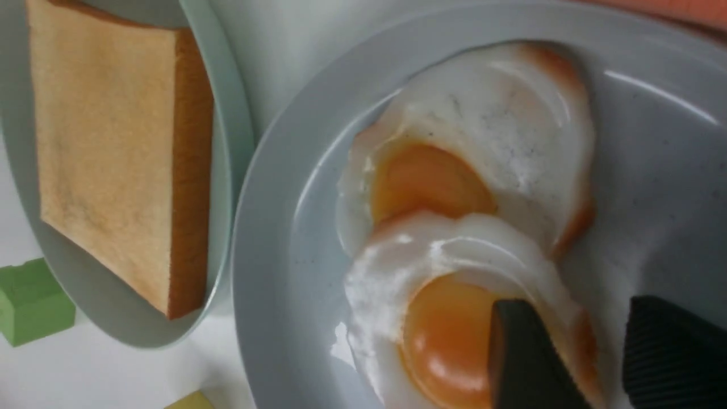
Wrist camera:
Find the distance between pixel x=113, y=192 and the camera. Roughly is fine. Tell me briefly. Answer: Close to 9 inches.
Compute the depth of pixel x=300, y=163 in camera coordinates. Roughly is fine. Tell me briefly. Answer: 7 inches from the camera.
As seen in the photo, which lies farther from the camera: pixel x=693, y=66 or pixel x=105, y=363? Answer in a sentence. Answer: It's pixel x=105, y=363.
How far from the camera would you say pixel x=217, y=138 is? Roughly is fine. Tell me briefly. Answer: Maybe 8 inches.
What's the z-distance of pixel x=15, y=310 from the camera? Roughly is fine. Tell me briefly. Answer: 11 inches from the camera.
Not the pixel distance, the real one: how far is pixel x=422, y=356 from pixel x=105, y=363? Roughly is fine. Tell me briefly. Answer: 10 inches or so.
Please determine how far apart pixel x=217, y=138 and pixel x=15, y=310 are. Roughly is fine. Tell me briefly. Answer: Estimated: 7 inches.
